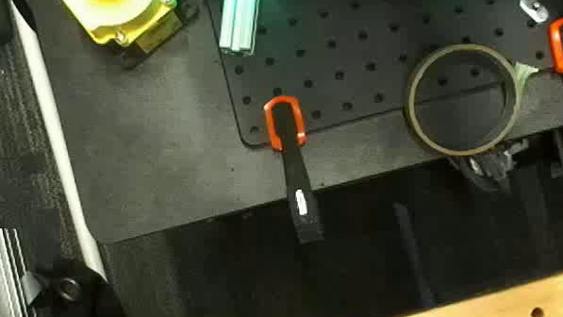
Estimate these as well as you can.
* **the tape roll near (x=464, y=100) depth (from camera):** 0.536 metres
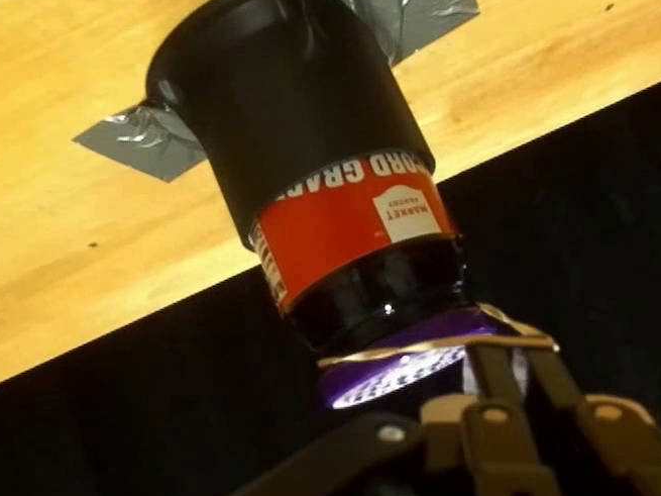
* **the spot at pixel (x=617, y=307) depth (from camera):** 0.856 metres
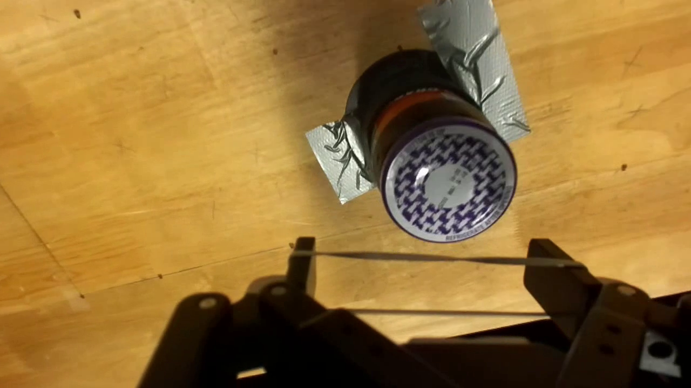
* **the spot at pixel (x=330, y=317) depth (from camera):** 0.095 metres
